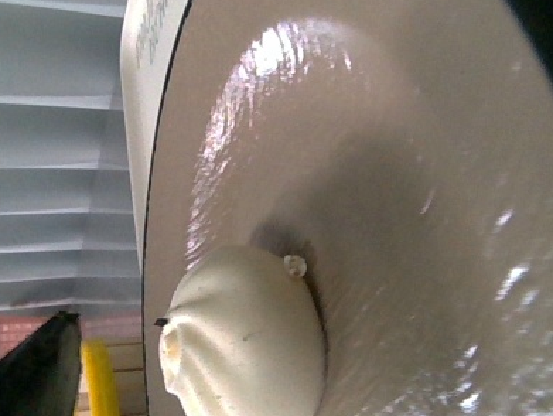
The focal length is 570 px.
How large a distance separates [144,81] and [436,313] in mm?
413

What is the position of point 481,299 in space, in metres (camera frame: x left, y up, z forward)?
(-0.033, -0.015, 0.094)

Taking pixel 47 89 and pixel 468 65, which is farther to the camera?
pixel 47 89

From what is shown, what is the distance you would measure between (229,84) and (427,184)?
9.2 cm

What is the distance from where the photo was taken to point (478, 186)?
88 millimetres

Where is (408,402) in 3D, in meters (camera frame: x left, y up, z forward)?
(-0.027, -0.040, 0.118)

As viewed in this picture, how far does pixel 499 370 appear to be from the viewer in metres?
0.096

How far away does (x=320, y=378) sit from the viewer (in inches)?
5.77

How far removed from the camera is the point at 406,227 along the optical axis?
119 mm

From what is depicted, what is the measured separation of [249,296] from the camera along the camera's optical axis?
14.5 cm

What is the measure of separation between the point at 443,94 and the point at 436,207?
0.024 meters

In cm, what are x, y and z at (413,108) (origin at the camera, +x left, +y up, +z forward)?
(-2.5, 1.8, 10.5)

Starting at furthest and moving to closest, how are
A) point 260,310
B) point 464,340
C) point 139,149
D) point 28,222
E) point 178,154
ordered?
point 28,222, point 139,149, point 178,154, point 260,310, point 464,340

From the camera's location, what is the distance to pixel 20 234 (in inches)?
39.26

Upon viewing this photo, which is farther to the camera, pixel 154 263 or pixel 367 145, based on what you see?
pixel 154 263

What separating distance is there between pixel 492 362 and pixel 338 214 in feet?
0.185

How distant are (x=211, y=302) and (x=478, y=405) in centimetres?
7.2

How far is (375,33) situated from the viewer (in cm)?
10.5

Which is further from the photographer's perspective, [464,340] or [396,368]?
[396,368]

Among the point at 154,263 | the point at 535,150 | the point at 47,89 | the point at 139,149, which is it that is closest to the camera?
the point at 535,150

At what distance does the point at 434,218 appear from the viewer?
0.353 ft

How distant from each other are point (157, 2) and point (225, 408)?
1.213 ft

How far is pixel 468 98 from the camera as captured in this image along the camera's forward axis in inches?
3.24
